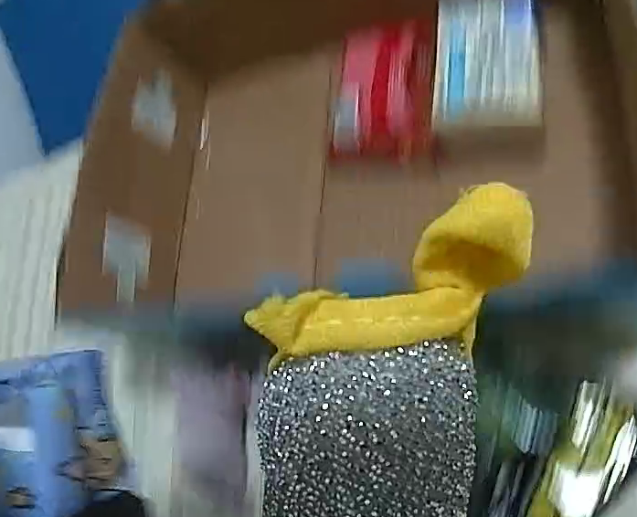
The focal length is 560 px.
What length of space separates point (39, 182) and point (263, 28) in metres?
0.330

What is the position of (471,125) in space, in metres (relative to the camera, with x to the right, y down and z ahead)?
(0.086, -0.081, 0.318)

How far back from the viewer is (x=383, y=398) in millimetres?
78

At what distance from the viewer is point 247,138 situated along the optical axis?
17.69 inches

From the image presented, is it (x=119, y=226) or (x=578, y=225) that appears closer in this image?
(x=578, y=225)

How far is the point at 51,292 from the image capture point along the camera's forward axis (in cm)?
52.5

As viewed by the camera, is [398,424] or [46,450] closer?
[398,424]

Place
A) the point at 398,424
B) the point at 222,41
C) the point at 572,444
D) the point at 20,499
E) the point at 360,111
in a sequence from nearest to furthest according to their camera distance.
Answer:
the point at 398,424, the point at 20,499, the point at 572,444, the point at 360,111, the point at 222,41

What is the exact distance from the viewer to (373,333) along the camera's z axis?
84mm

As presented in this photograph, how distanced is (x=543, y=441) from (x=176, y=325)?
22.9cm

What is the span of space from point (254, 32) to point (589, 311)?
13.07 inches

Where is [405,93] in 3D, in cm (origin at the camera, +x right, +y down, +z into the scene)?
(5.3, -10.9, 35.4)

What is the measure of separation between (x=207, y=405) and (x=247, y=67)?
285mm

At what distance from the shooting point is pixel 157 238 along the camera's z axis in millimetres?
418

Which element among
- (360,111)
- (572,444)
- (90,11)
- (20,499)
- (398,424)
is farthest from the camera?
(90,11)

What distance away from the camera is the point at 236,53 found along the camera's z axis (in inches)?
18.03

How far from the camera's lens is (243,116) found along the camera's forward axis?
0.458 metres

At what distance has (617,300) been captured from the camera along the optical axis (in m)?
0.216

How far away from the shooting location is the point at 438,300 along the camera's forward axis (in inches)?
3.42

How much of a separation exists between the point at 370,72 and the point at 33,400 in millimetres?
302

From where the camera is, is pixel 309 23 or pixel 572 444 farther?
pixel 309 23

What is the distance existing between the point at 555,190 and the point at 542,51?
10.9 centimetres

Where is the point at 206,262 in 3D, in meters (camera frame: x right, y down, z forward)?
(-0.085, 0.001, 0.428)
